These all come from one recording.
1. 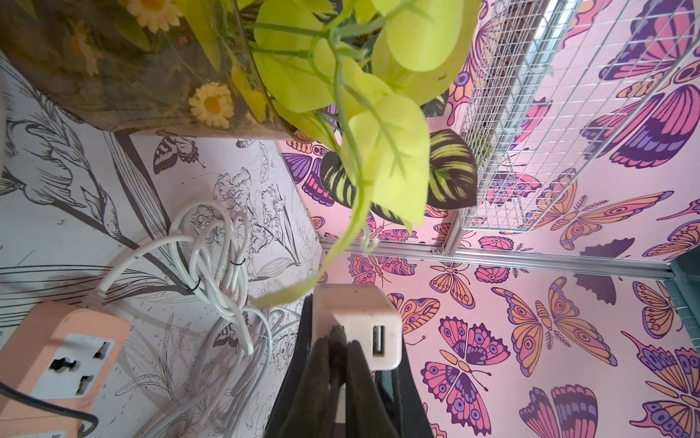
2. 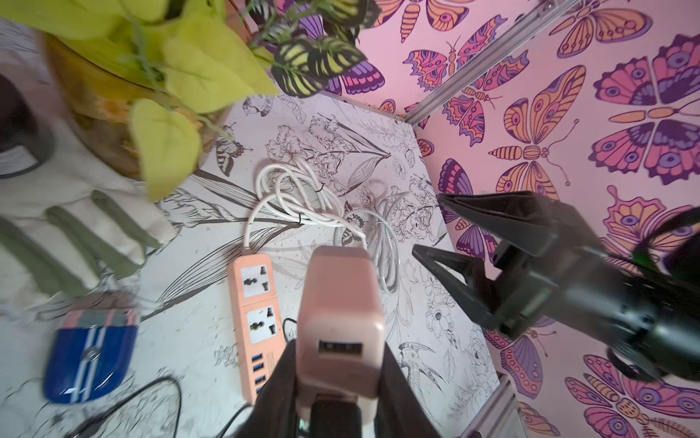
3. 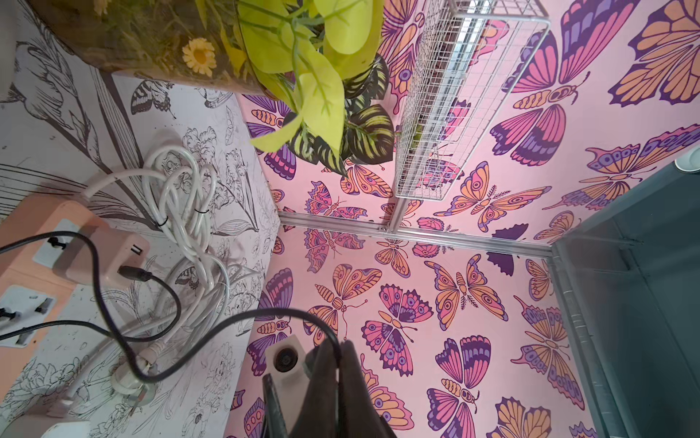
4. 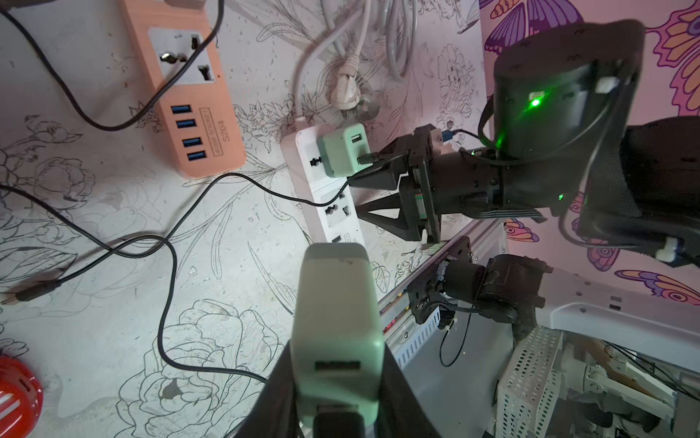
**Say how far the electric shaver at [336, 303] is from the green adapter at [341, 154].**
approximately 188 mm

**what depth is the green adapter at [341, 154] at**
approximately 241 mm

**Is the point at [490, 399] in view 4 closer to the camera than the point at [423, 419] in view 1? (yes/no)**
no

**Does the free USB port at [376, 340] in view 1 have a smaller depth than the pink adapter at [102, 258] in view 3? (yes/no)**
yes

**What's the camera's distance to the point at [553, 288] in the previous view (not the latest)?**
approximately 789 mm

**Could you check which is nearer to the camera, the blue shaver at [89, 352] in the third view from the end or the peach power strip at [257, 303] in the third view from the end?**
the blue shaver

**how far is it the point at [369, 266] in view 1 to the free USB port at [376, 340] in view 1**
approximately 705 mm

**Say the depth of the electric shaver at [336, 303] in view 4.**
approximately 71 mm

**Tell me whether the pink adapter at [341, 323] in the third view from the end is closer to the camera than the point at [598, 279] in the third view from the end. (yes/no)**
yes

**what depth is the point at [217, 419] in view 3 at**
approximately 538 mm

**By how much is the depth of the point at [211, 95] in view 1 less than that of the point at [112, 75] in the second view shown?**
24 mm

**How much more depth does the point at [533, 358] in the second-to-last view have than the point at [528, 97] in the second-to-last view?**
approximately 236 mm

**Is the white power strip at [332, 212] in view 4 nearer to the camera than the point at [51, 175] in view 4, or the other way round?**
the point at [51, 175] in view 4

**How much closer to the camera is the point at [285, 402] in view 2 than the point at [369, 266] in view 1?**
732 mm

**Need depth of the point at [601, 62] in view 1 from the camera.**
approximately 328 mm

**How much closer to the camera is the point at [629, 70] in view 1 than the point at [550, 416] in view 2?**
235 mm

